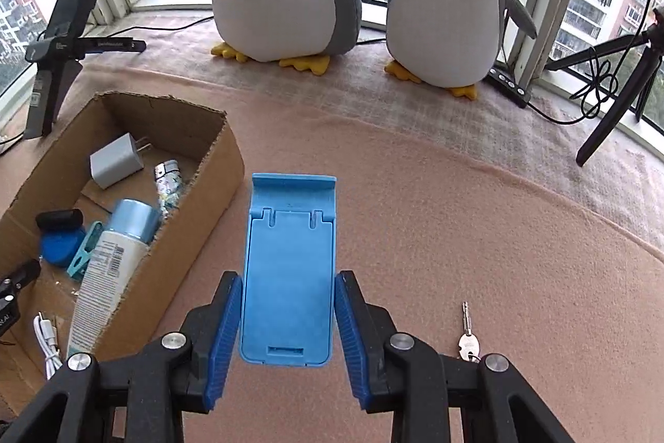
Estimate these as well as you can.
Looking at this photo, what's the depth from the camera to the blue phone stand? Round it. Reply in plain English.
In camera coordinates, the blue phone stand has a depth of 12 centimetres.

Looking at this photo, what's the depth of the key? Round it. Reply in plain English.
In camera coordinates, the key has a depth of 18 centimetres.

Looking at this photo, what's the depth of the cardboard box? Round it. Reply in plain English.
In camera coordinates, the cardboard box has a depth of 22 centimetres.

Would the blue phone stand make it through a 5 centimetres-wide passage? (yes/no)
yes

